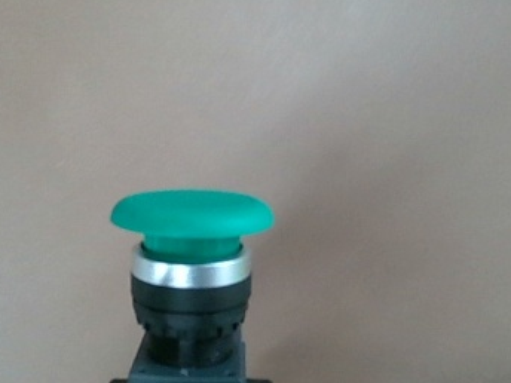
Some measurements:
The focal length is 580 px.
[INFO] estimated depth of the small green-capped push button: 129 mm
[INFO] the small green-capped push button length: 36 mm
